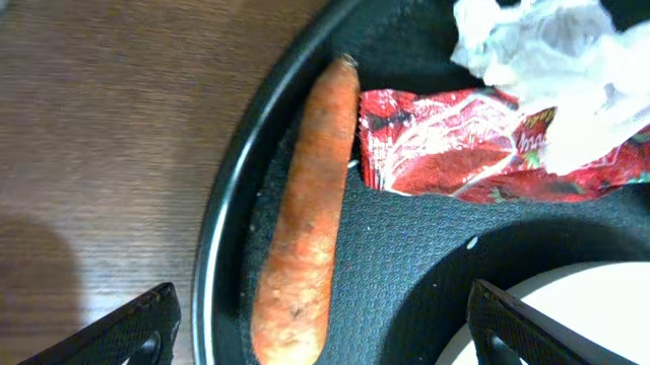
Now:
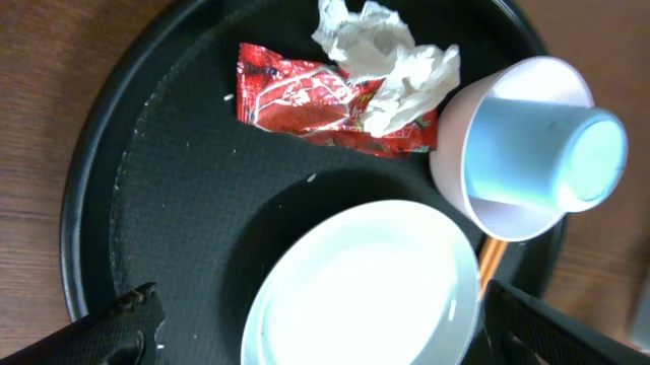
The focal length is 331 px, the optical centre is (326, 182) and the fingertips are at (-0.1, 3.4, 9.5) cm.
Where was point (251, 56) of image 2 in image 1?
[375, 105]
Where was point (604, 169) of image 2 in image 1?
out of view
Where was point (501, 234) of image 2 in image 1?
out of view
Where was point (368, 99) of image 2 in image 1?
[543, 122]
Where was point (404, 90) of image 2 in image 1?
[606, 100]
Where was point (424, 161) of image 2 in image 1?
[645, 194]
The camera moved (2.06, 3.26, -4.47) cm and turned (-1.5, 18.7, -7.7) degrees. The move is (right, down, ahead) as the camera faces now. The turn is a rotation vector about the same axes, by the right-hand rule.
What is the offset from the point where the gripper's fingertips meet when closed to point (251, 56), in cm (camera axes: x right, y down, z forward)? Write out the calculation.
Match in image 1: (375, 105)
Lens distortion: small
Without the rotation = (375, 105) rotated by (1.5, -18.7, 7.7) degrees = (277, 96)
Shift in y = 96 - 56 = 40 px
Pixels from centre = 96 - 182 = -86 px
Depth = (focal length × move down - pixels from centre × move ahead) / shift = (331 × 3.26 - (-86) × (-4.47)) / 40 = (1079.06 - 384.42) / 40 = 694.64 / 40 = 17.4 cm
Right of the camera = (x - centre x) × depth / focal length = (251 - 326) × 17.4 / 331 = -3.9 cm
Down from the camera = (y - centre y) × depth / focal length = (56 - 182) × 17.4 / 331 = -6.6 cm
From the fingertips = (right, down, depth) - fingertips = (-3.9, -6.6, 17.4) - (-0.1, 3.4, 9.5) = (-3.8, -10.0, 7.9) cm
Is that point where the fingertips would close? no
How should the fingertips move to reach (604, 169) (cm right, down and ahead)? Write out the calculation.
Match in image 1: out of view, so can't triangulate
Estimated depth ≈ 18.4 cm
Right of the camera ≈ 15.7 cm
Down from the camera ≈ -0.7 cm
From the fingertips = (right, down, depth) - fingertips = (15.7, -0.7, 18.4) - (-0.1, 3.4, 9.5) = (15.8, -4.1, 8.9) cm
Is that point where the fingertips would close? no
